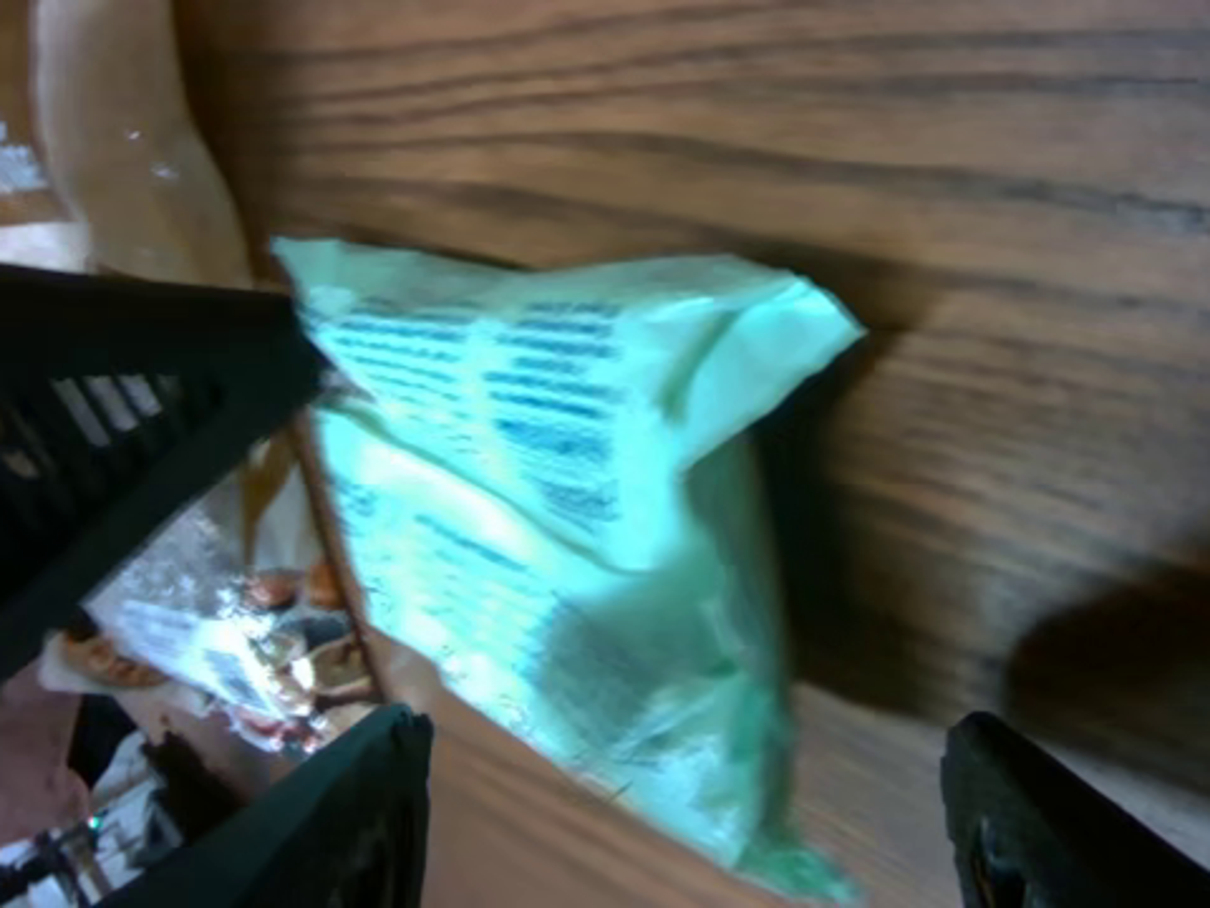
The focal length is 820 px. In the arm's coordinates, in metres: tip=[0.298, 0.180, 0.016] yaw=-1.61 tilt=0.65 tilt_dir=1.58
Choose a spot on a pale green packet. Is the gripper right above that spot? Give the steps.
Pale green packet: pixel (548, 495)
Spot straight below the gripper: (708, 747)
Error right in the picture ≈ -0.026 m
Error up in the picture ≈ 0.024 m
Picture right, in the arm's axes = (cos(yaw), sin(yaw)) = (cos(-1.61), sin(-1.61)) = (-0.039, -0.999)
Picture up, in the arm's axes = (-sin(yaw), cos(yaw)) = (0.999, -0.039)
Move = error right · picture right + error up · picture up = -0.026 · (-0.039, -0.999) + 0.024 · (0.999, -0.039) = (0.025, 0.025) m
New position = tip + move = (0.298, 0.180) + (0.025, 0.025) = (0.323, 0.205) m
Distance to move = √(0.025² + 0.025²) = 0.035 m
Lined up (within 0.02 m)? 0.035 ≥ 0.02, so no
